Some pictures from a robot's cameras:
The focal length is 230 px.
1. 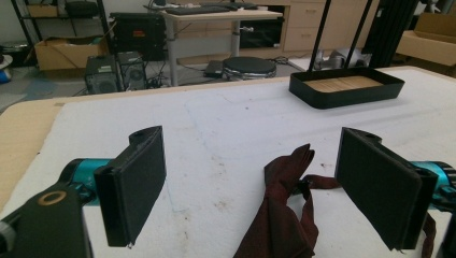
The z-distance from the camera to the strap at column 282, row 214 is 0.17 meters.
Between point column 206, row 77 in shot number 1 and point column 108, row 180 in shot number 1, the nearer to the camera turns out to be point column 108, row 180 in shot number 1.
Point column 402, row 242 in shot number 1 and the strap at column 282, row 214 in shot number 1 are 0.11 meters apart.
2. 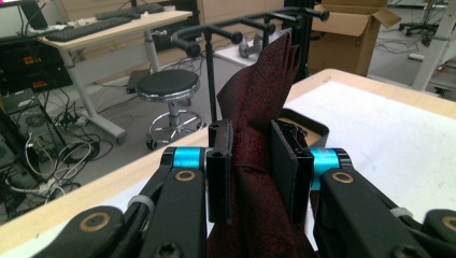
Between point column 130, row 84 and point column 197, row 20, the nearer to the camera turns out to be point column 130, row 84.
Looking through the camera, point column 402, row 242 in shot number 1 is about 0.07 meters away.
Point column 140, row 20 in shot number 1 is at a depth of 2.39 meters.
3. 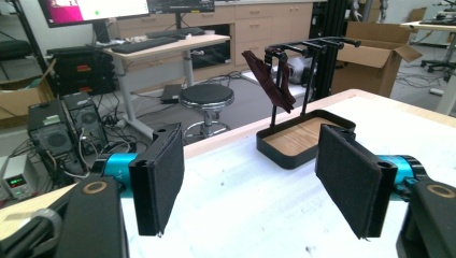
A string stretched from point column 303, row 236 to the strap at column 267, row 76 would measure 0.22 meters.
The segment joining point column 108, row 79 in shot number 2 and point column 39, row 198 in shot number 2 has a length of 1.42 meters.
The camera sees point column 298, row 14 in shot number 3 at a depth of 3.24 meters.
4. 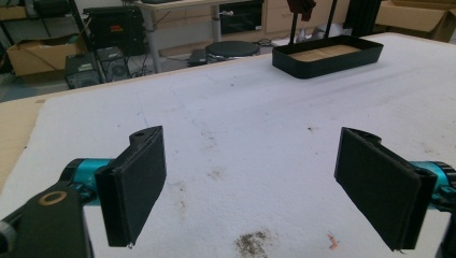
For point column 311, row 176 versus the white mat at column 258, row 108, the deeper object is the white mat at column 258, row 108.
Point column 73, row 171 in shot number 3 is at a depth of 1.33 meters.
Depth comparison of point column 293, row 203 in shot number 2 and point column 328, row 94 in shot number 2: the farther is point column 328, row 94 in shot number 2.
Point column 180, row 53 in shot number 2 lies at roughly 2.64 meters from the camera.
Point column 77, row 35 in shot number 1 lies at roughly 2.41 meters from the camera.
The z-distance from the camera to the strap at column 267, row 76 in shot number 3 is 0.35 meters.
